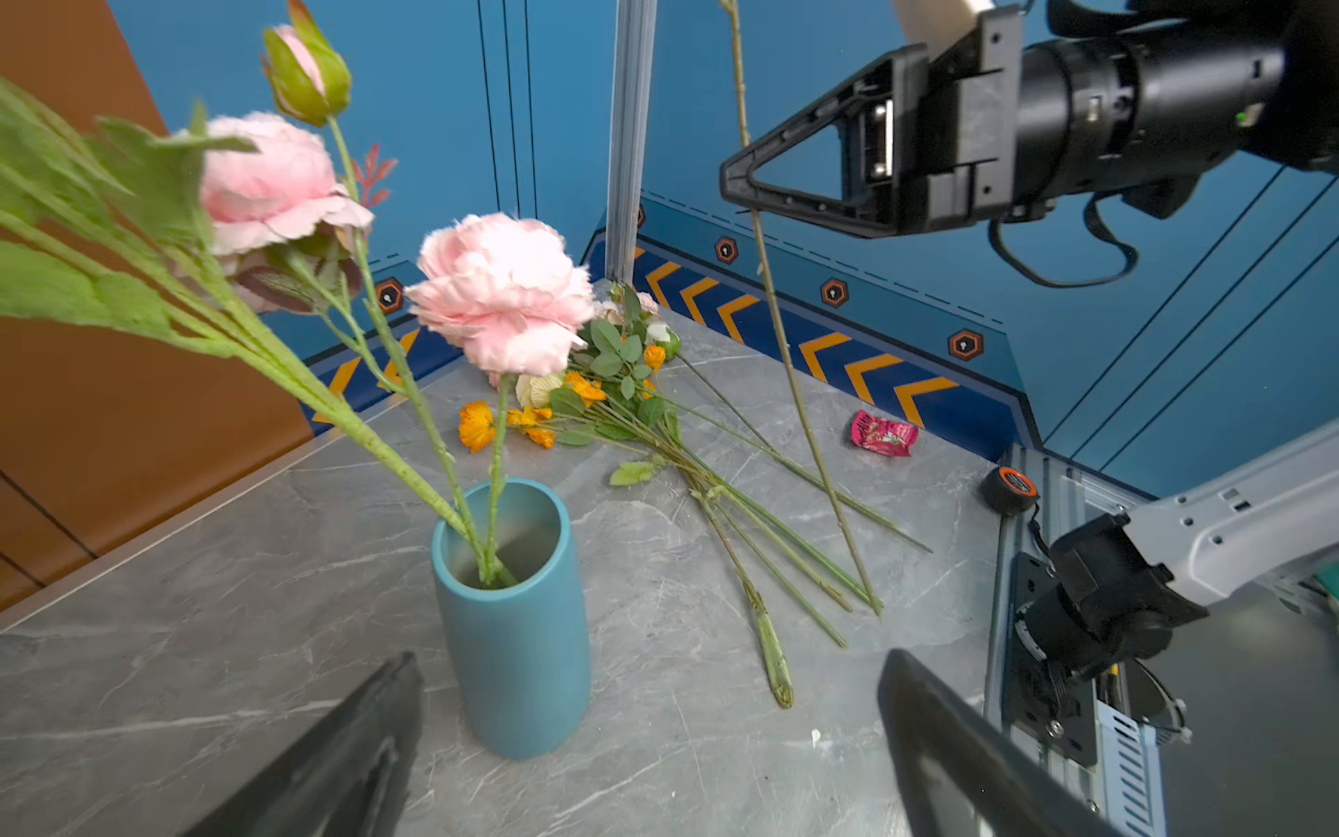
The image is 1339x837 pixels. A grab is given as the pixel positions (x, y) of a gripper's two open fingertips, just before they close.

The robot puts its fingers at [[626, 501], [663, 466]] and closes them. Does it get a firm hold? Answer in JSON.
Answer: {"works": true}

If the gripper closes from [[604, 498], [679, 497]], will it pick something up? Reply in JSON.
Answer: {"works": false, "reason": "slips"}

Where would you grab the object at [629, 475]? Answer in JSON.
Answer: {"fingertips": [[602, 485], [674, 478]]}

